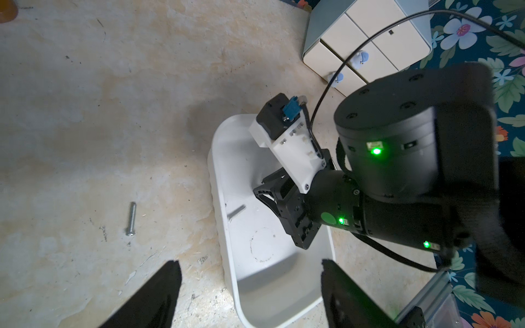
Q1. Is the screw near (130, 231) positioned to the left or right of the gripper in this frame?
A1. left

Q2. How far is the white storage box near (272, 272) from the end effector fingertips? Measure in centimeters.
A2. 21.4 cm

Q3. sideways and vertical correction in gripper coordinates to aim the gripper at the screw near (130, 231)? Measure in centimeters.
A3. left 14.3 cm, then down 7.0 cm

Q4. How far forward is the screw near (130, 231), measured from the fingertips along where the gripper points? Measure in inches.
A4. 3.6 in

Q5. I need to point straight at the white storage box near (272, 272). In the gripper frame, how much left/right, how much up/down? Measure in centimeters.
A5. right 2.5 cm, then down 17.7 cm

